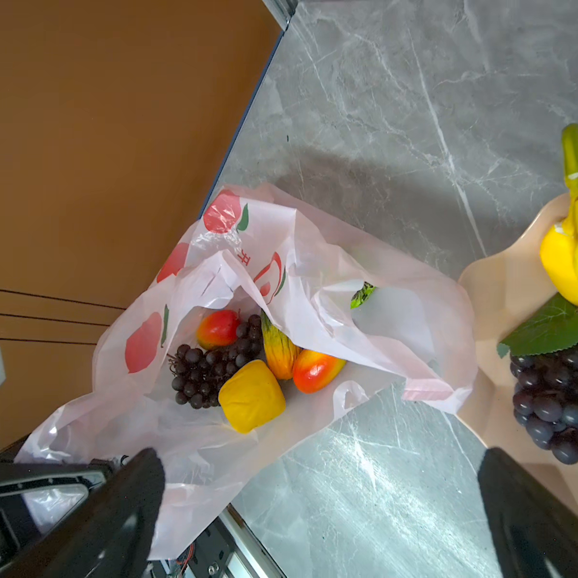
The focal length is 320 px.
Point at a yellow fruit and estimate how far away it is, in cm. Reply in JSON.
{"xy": [251, 396], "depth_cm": 38.3}
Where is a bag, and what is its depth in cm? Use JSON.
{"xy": [312, 257], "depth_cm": 26.4}
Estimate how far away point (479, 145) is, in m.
0.38
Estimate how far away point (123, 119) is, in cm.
50.7
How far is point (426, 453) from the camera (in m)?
0.34
